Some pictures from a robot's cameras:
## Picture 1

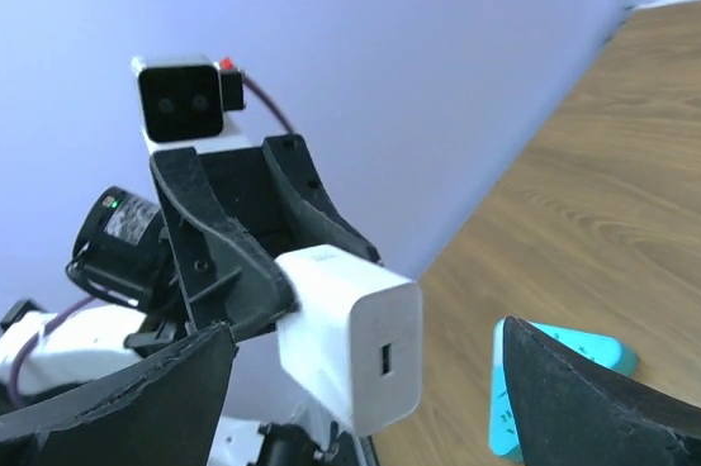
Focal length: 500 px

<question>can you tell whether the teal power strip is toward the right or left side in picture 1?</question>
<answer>Right</answer>
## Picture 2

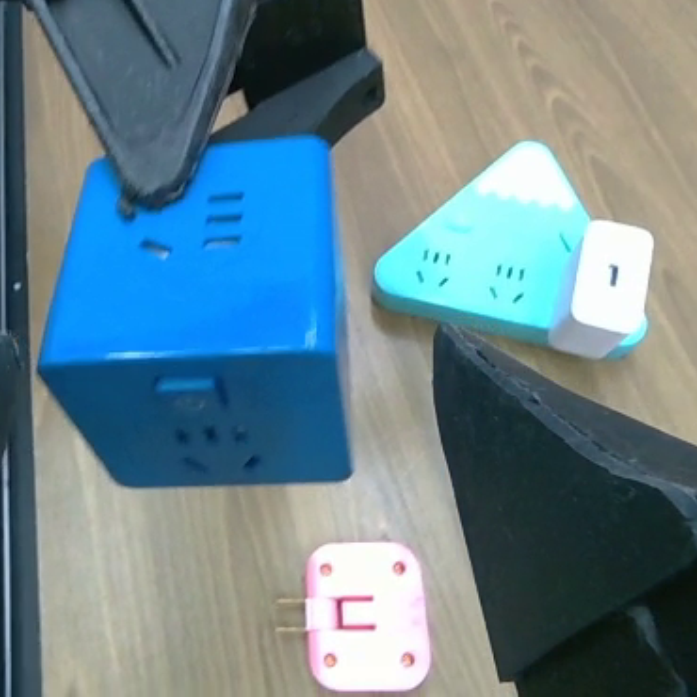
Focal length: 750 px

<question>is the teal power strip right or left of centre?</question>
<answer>Right</answer>
